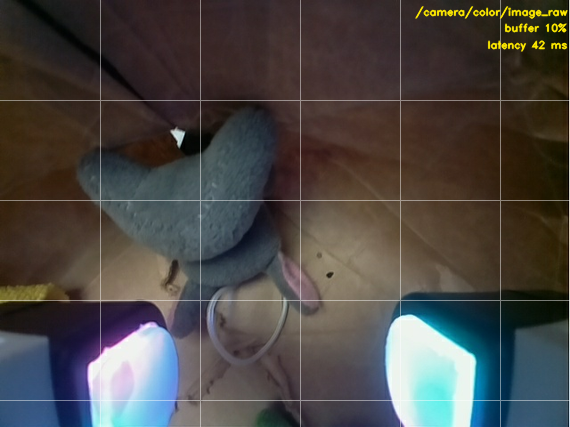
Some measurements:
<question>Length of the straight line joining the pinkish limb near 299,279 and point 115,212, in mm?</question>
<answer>69 mm</answer>
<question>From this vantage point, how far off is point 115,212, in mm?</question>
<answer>89 mm</answer>
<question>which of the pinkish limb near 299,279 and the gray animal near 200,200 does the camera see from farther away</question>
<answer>the pinkish limb</answer>
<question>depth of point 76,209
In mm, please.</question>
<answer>117 mm</answer>
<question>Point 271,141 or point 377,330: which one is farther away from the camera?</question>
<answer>point 377,330</answer>
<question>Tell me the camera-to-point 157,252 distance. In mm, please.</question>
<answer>93 mm</answer>
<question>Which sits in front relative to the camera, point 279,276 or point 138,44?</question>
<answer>point 138,44</answer>
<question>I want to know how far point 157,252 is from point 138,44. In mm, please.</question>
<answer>59 mm</answer>
